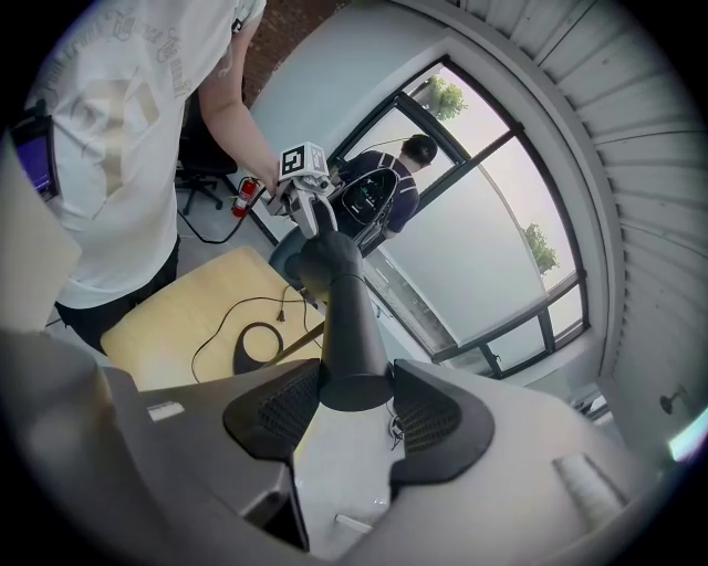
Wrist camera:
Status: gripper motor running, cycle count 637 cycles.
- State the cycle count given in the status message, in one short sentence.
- The cycle count is 637 cycles.
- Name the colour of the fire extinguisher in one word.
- Red
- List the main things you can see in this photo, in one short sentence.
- There are two people, a wooden table with a cable on it, a fire extinguisher, a chair, large windows and a black object held in the gripper.
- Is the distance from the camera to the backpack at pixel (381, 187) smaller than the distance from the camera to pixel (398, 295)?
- yep
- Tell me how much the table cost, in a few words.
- Can't tell from the photo.
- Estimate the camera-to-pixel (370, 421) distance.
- 132 cm or so.
